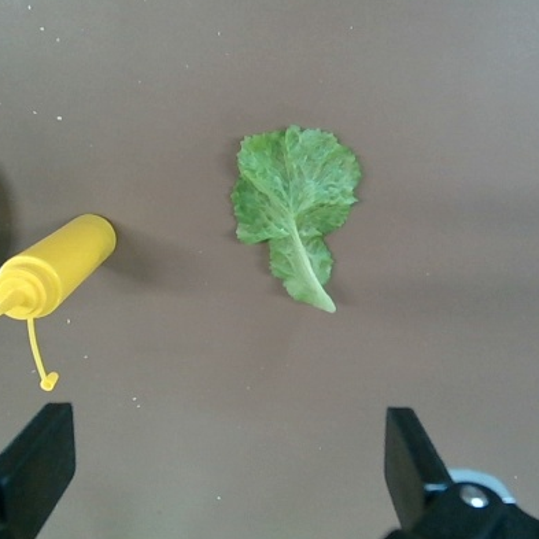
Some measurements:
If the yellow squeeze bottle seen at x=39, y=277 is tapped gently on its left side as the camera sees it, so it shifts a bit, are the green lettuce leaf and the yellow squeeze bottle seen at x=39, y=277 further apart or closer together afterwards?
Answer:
closer together
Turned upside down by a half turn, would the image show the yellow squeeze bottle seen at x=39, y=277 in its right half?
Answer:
yes
